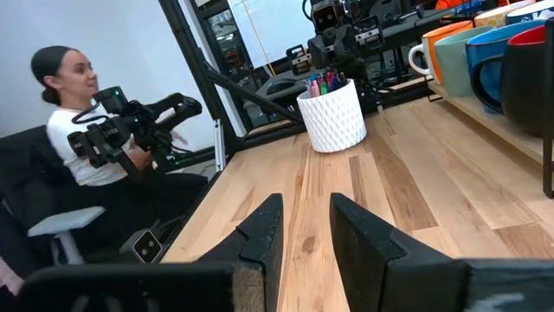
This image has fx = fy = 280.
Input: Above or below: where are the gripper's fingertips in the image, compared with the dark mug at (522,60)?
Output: below
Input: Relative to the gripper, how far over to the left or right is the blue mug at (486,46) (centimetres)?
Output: 25.1 to the right
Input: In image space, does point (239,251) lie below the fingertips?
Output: yes
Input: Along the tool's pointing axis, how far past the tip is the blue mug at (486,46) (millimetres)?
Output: 293
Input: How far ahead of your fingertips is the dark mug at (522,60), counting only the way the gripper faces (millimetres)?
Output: 212
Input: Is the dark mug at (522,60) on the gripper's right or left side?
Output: right
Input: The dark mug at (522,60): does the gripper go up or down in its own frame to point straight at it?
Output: up
